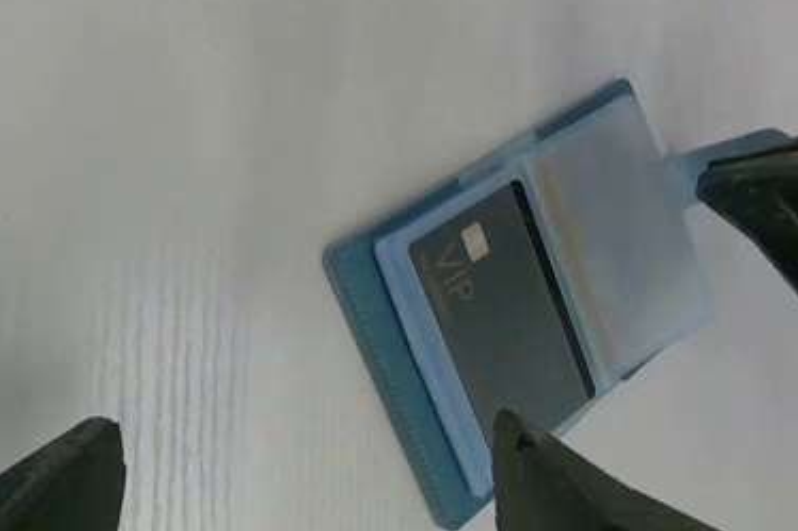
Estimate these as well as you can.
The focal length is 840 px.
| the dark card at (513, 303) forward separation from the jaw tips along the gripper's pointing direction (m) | 0.108 |
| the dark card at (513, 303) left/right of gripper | right |
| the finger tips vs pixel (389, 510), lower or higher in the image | higher |
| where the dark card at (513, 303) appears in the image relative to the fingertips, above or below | above |
